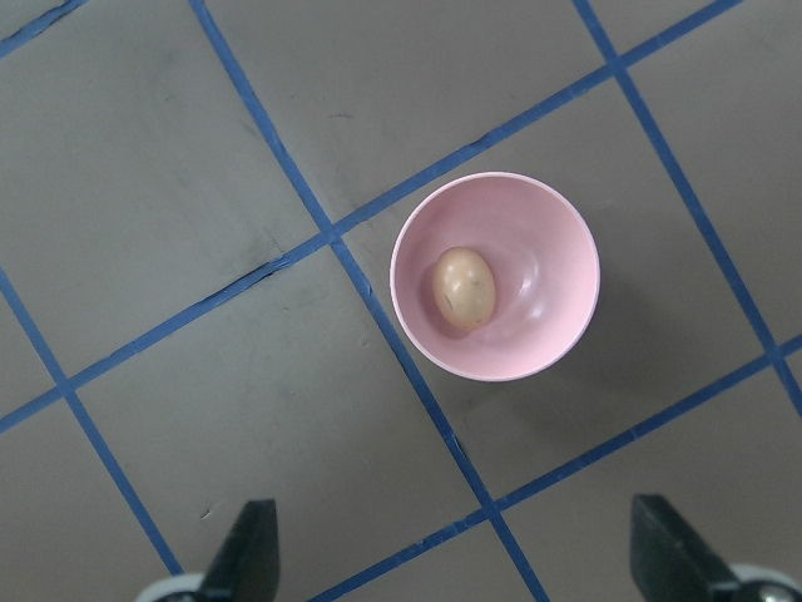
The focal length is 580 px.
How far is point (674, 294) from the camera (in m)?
0.426
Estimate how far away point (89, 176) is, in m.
0.435
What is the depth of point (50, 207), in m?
0.437
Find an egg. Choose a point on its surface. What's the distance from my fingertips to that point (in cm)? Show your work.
Where the fingertips would meet: pixel (449, 511), depth ~ 16.0 cm
Egg: pixel (464, 285), depth ~ 39.1 cm
Forward = object depth - fingertip depth = 39.1 - 16.0 = 23.1 cm
Right of the fingertips ~ 2.7 cm
Down from the fingertips ~ -6.8 cm
Distance = sqrt(forward**2 + right**2 + down**2) = sqrt(23.1**2 + 2.7**2 + (-6.8)**2) = 24.2 cm
